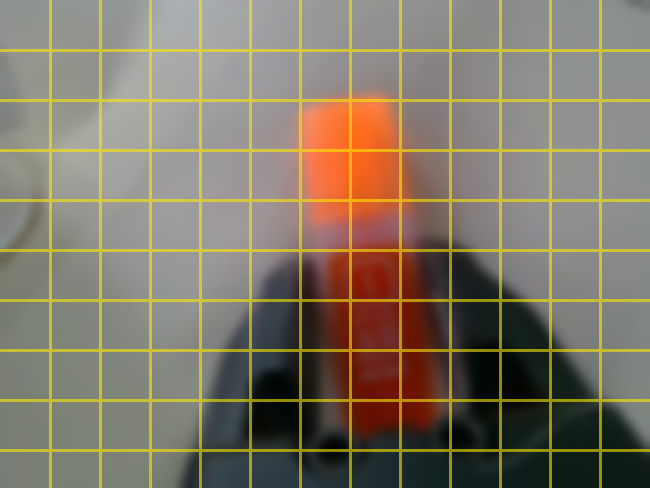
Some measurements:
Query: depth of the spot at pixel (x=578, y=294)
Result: Roughly 10.1 centimeters
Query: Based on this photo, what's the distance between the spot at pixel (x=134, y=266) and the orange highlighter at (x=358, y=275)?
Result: Roughly 6.0 centimeters
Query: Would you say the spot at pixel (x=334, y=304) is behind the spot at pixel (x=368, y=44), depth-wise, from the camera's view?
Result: No
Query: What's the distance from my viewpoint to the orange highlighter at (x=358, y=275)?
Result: Roughly 8.9 centimeters
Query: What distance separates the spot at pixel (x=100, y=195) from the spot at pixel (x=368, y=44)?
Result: Roughly 8.9 centimeters
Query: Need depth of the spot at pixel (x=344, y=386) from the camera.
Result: Roughly 8.6 centimeters
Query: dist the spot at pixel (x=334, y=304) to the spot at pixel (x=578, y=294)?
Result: Roughly 6.3 centimeters
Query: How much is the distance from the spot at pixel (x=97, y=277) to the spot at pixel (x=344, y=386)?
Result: Roughly 7.1 centimeters
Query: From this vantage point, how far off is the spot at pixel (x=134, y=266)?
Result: Roughly 10.7 centimeters
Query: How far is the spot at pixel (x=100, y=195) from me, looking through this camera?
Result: Roughly 11.3 centimeters
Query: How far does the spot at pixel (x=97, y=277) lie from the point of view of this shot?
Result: Roughly 10.6 centimeters
